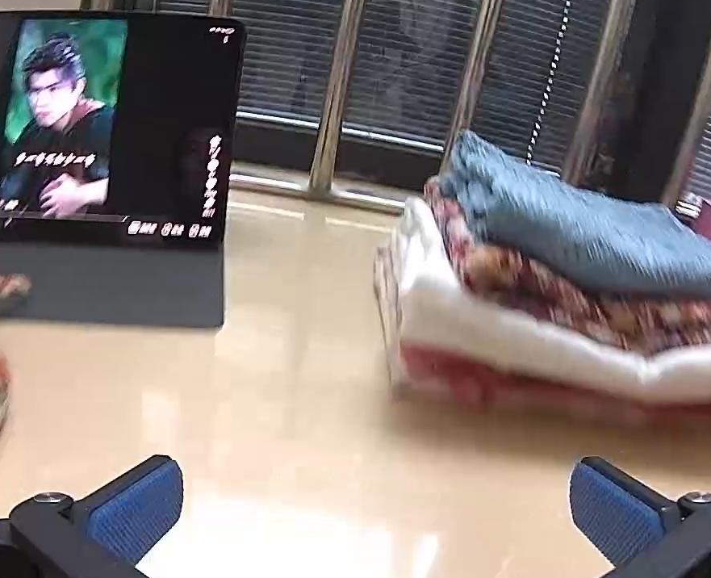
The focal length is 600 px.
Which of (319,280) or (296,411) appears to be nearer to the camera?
(296,411)

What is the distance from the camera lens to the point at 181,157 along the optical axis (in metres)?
0.457

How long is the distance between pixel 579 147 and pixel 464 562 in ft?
1.577

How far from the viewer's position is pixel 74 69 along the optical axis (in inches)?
16.66

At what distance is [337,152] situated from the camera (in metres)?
0.629

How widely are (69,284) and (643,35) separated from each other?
0.630 metres

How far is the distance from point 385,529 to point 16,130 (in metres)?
0.404

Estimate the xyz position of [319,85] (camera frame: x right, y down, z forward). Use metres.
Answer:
(-0.039, -0.217, 0.619)

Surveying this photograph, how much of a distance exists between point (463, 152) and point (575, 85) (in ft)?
0.909

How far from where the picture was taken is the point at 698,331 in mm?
330

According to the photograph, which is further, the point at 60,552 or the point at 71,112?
the point at 71,112

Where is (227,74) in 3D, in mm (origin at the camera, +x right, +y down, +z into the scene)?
(-104, -173, 458)

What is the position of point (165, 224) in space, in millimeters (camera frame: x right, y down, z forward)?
(-150, -51, 460)

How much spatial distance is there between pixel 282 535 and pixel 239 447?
5.8 cm

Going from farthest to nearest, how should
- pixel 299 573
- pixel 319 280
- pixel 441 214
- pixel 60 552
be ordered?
1. pixel 319 280
2. pixel 441 214
3. pixel 299 573
4. pixel 60 552

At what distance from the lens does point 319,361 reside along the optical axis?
37.1 cm

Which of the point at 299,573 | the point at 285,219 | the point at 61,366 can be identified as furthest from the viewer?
the point at 285,219

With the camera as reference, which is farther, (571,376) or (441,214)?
(441,214)

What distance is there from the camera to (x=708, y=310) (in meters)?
0.332

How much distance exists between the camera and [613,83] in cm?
61.1

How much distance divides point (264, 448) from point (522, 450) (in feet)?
0.474

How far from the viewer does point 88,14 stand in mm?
420

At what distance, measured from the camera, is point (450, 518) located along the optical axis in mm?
272
